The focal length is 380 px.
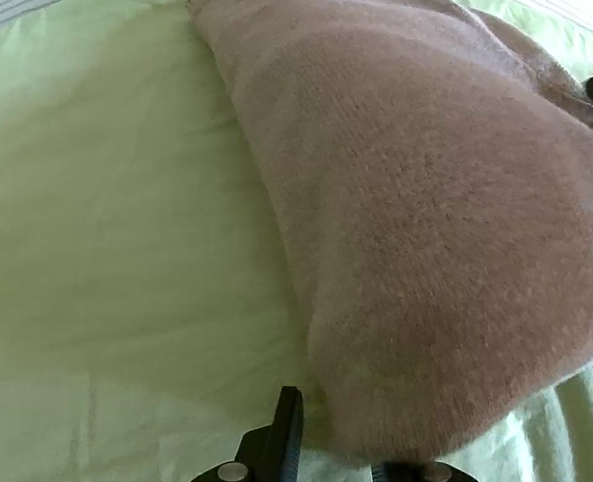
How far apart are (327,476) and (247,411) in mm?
35

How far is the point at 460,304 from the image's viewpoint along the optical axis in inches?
3.20

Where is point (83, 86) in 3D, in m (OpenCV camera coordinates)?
(-0.128, -0.096, 0.192)

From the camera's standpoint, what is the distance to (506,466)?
0.386ft

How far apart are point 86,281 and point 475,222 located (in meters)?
0.135

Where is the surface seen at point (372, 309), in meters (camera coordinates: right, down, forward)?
(0.018, 0.016, 0.089)

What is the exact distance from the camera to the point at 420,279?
0.087 meters

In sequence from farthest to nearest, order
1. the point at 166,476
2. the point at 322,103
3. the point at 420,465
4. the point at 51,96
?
the point at 51,96 > the point at 322,103 > the point at 166,476 > the point at 420,465

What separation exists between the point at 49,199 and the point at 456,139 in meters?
0.167

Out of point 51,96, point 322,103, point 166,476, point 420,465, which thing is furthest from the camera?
point 51,96

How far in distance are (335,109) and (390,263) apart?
0.187 ft

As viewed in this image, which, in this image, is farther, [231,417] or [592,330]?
[231,417]

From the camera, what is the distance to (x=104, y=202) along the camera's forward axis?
151 millimetres

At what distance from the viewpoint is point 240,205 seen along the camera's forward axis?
0.155 m

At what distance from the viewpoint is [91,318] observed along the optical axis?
0.409 ft

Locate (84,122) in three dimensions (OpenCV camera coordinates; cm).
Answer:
(-11.4, -6.7, 17.7)

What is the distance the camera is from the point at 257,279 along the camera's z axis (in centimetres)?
13.8

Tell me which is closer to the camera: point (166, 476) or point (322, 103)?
point (166, 476)

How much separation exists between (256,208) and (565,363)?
0.122m

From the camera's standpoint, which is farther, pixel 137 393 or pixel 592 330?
pixel 137 393

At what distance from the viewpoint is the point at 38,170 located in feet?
0.521

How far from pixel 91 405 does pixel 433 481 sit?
108mm

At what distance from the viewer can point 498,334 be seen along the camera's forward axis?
7.6 cm
